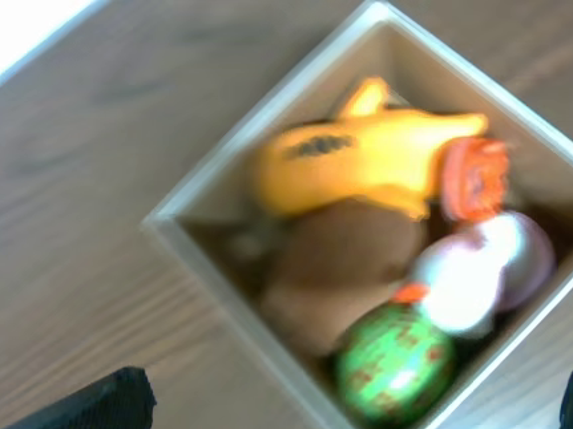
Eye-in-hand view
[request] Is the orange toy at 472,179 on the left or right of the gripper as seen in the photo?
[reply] Right.
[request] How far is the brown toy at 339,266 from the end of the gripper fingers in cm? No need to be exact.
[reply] 15 centimeters.
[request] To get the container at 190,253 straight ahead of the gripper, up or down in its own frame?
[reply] Down.
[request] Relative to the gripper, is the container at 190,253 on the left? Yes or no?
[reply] Yes.
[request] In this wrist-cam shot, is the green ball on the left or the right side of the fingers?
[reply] Right.
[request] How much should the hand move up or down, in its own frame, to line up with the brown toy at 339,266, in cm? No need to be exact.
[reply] Down 5 centimeters.
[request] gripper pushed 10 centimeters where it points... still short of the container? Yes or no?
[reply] Yes.
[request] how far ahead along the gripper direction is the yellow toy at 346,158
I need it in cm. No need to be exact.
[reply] 19 centimeters.
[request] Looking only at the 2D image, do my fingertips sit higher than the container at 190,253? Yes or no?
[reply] No.
